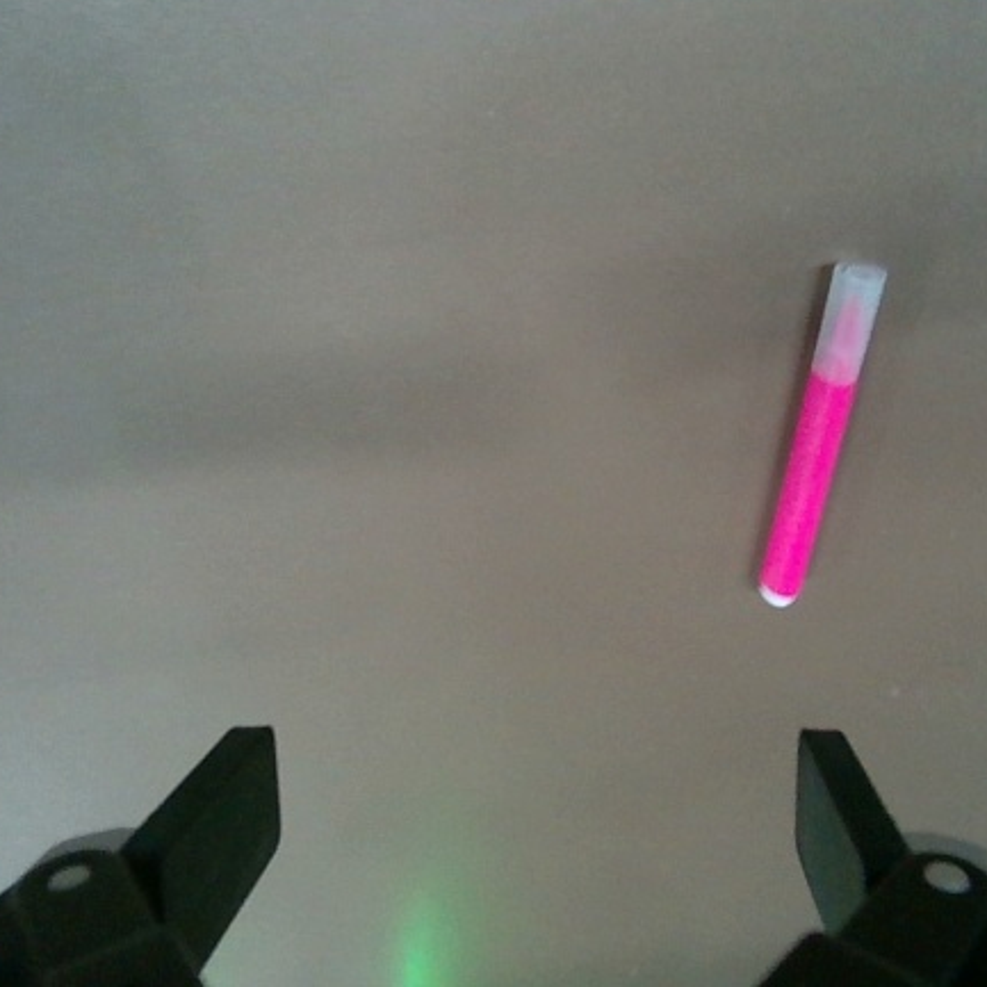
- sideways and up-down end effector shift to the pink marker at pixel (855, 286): Right: 9.0 cm and up: 10.2 cm.
